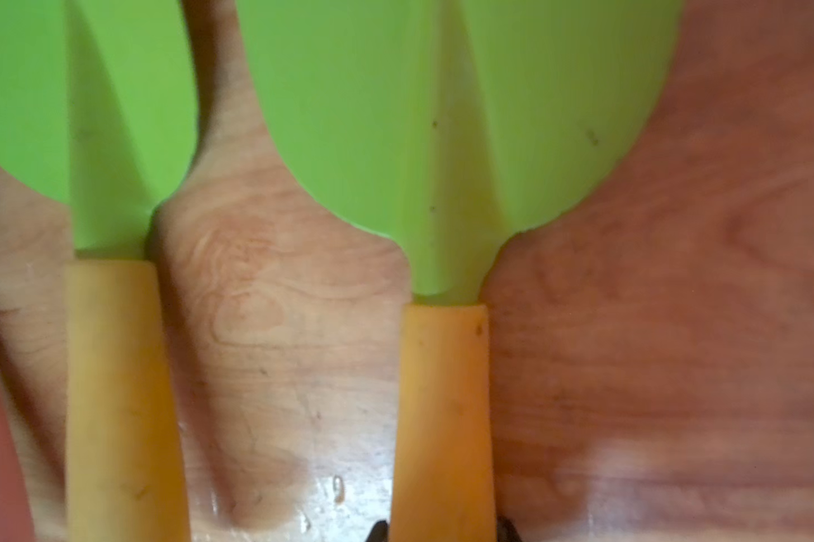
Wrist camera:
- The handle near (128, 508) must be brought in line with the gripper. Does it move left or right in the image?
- Right
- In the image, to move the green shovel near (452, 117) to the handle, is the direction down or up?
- Down
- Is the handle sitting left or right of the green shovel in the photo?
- Left
